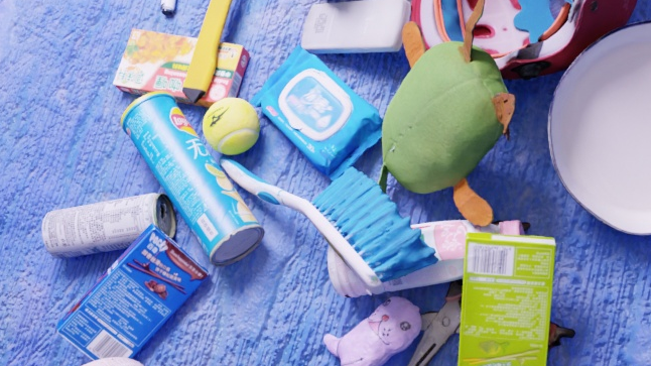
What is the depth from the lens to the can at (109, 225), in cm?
107.1
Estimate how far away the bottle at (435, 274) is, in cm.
94.1
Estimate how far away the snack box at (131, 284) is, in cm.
102.7
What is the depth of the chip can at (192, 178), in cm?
105.1
